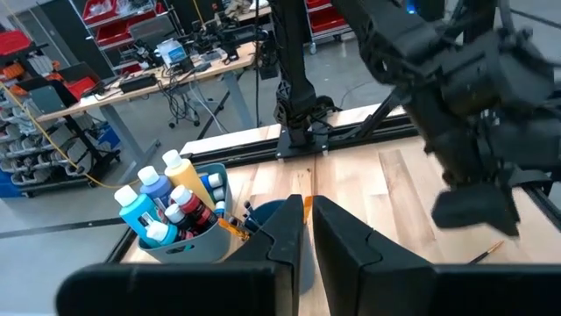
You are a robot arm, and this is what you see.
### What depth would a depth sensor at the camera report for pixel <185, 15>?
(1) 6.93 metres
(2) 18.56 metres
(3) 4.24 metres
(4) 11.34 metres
3

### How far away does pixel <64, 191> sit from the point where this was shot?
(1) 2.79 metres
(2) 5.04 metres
1

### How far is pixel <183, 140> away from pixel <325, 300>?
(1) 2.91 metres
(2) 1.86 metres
1

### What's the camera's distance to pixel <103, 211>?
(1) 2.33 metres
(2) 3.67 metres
1

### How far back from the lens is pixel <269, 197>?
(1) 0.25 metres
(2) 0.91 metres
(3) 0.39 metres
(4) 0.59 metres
4

